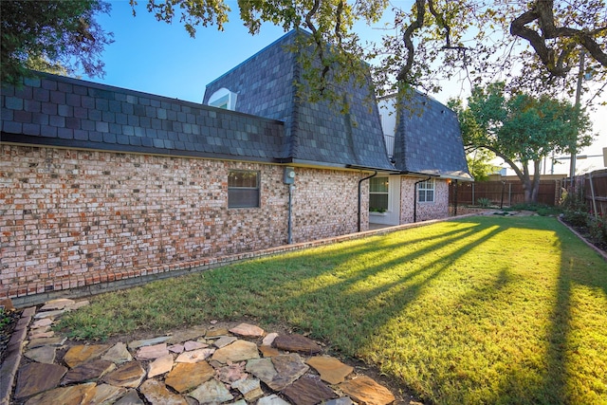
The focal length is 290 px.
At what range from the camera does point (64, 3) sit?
297cm

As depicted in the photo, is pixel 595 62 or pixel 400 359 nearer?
pixel 400 359

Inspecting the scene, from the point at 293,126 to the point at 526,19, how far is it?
17.7 feet

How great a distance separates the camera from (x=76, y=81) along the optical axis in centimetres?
525

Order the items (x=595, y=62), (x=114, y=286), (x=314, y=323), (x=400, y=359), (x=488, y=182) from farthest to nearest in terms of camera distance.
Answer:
(x=488, y=182) > (x=595, y=62) > (x=114, y=286) > (x=314, y=323) > (x=400, y=359)

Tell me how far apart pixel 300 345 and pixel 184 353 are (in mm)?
1193

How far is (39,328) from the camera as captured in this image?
11.4 ft

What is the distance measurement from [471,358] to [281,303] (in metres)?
2.38

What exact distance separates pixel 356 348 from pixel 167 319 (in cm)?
236

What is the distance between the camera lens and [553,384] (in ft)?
7.93

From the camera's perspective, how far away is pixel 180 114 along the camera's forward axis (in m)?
6.46

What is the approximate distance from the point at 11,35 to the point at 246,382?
387 centimetres

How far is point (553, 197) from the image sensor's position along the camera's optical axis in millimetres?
21328

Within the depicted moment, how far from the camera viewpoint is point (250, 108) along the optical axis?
10.2 metres

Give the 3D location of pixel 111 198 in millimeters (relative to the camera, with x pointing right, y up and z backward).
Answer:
(-3650, 72, -5500)

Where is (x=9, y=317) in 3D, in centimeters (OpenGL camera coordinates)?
(-390, -152, -384)

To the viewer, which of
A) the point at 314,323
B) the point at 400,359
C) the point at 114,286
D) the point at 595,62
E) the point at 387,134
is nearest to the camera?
the point at 400,359

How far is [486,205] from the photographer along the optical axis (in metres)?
21.9

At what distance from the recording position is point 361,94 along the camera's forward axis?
36.0 ft

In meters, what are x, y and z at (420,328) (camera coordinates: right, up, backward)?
(1.36, -1.47, -3.37)

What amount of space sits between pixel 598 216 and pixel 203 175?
12129 millimetres

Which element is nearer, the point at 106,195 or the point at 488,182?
the point at 106,195
